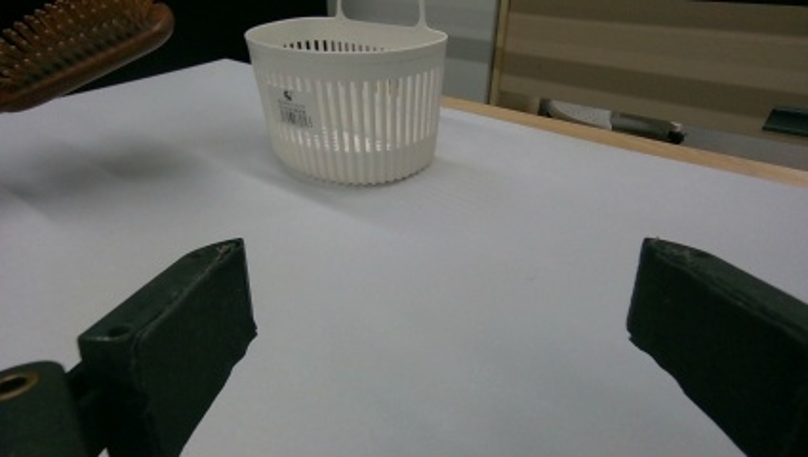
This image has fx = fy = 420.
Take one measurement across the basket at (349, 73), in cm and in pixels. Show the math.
Real size ≈ 13.7 cm
Opposite edges: (260, 92), (441, 92)
Size in pixels = 441 - 260 = 181 px
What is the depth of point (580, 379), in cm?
18.2
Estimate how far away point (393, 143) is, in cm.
30.6
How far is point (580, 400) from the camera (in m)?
0.17
